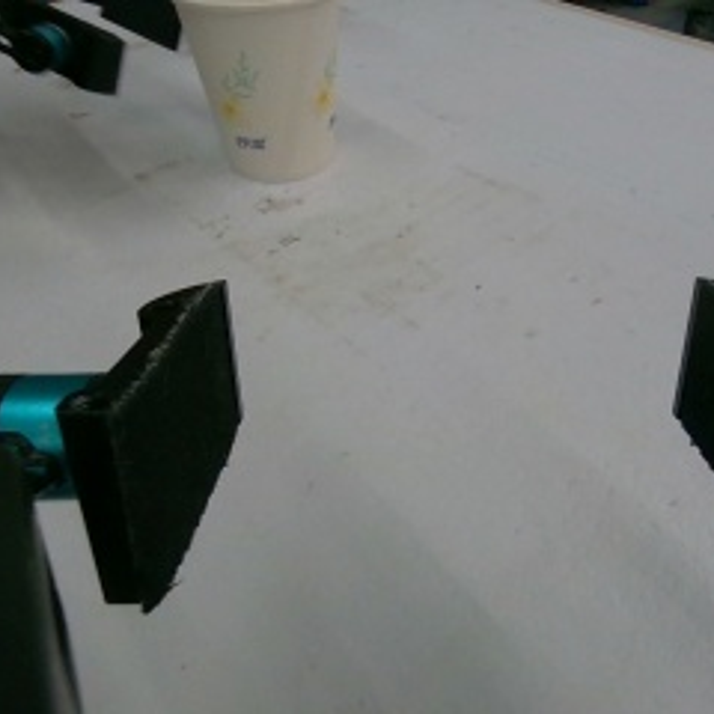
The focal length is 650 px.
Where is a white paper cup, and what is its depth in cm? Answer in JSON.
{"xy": [260, 40], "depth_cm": 25.7}
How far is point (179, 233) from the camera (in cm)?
27.7
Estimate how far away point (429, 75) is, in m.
0.402
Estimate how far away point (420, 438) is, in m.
0.196
